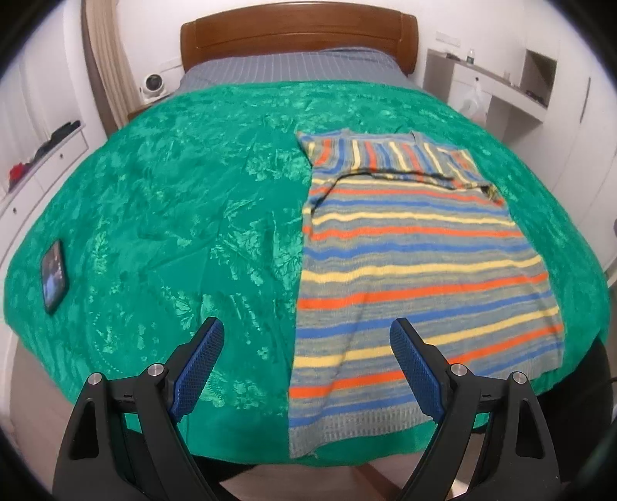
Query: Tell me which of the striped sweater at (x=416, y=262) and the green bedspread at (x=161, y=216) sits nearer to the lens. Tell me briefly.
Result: Should be the striped sweater.
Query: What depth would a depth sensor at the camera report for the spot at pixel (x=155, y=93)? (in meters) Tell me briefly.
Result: About 1.363m from the camera.
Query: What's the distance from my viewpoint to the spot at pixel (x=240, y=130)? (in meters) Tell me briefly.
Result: Roughly 0.472m.
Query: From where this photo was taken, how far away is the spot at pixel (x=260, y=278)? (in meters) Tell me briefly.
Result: Roughly 0.233m.
